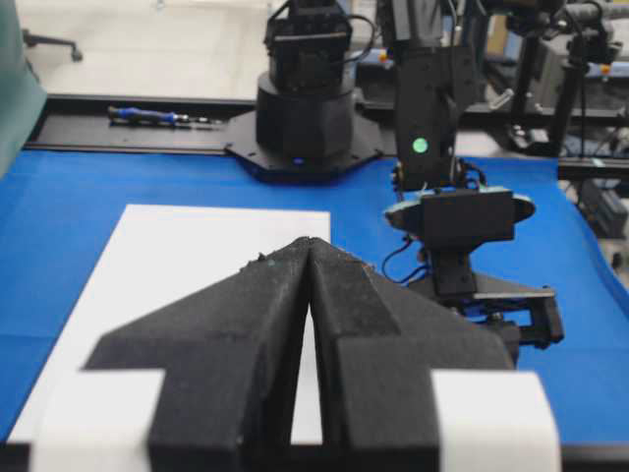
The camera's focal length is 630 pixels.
- Please determine how far apart the spot at 95,59 and the spot at 149,161 are. Answer in m. Return JSON.
- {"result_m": 2.534}
- Which of the two, the spot at 228,266 or the spot at 421,157, is further from the camera? Return JSON.
- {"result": "spot at 228,266"}
- i need the depth for the spot at 147,57
Answer in m. Return JSON.
- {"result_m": 3.103}
- How far off is the spot at 142,151 from whoever took this picture, in m? Return JSON.
- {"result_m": 0.807}
- Check which of the spot at 134,42 and the spot at 149,161 is farther from the camera. Return JSON.
- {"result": "spot at 134,42"}
